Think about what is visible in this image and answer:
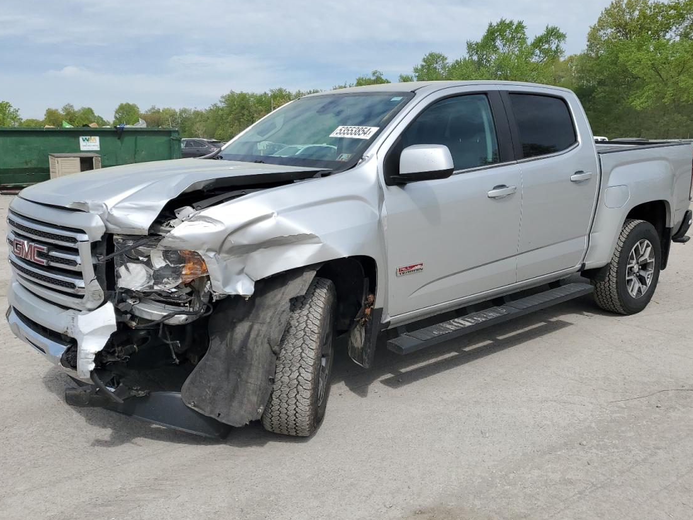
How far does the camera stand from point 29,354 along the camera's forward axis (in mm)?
5052

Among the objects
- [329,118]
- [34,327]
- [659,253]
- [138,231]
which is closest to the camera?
[138,231]

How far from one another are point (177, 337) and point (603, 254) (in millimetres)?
3648

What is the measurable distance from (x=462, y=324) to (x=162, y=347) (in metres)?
1.93

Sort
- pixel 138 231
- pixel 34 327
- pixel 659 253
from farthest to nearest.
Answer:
pixel 659 253
pixel 34 327
pixel 138 231

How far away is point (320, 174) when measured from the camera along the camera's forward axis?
12.8 feet

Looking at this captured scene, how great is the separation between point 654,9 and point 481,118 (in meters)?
68.9

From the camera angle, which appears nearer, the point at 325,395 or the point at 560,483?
the point at 560,483

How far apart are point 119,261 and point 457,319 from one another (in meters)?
2.30

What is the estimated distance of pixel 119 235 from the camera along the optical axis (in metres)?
3.27

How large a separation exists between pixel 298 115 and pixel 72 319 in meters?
2.39

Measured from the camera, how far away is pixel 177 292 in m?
3.26

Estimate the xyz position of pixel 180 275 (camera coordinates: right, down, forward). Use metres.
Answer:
(-0.79, 0.08, 3.25)

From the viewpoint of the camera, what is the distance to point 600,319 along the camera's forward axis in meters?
5.92

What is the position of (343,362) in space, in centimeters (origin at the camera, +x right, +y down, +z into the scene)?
(-2, 75, 497)

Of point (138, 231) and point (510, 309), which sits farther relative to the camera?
point (510, 309)

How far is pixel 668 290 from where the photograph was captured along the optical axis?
22.6 feet

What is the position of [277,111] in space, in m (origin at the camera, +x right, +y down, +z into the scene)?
(-0.55, -1.18, 5.41)

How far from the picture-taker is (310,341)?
3532mm

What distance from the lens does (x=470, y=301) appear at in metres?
4.61

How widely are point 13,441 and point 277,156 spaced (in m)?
2.33

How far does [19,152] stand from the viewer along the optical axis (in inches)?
702

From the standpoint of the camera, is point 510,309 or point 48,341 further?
point 510,309
